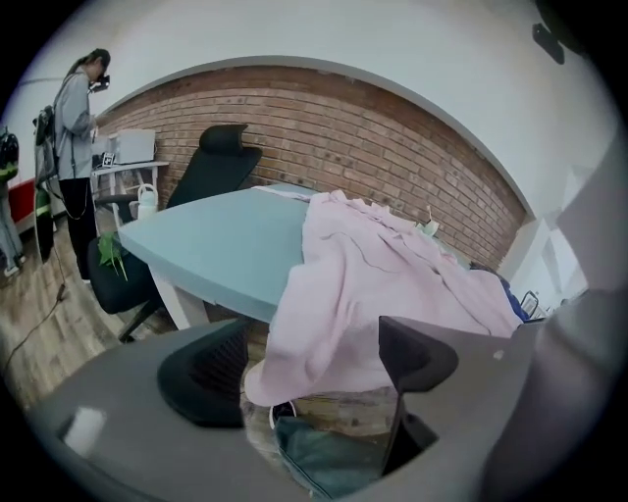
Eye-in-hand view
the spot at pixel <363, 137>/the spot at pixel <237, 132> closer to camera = spot at pixel <237, 132>
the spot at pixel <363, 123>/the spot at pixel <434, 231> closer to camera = spot at pixel <363, 123>
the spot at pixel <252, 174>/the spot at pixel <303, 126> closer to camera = spot at pixel <303, 126>
